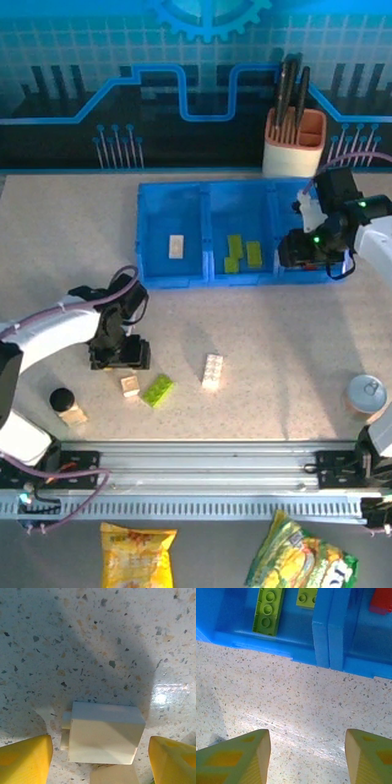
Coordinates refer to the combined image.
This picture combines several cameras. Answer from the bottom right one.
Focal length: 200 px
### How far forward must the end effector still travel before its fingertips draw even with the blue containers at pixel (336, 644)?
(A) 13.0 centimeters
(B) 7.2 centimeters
B

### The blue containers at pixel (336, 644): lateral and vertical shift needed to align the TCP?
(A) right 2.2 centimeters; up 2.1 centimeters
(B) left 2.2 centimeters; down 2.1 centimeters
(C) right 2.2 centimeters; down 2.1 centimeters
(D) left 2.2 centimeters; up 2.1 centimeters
A

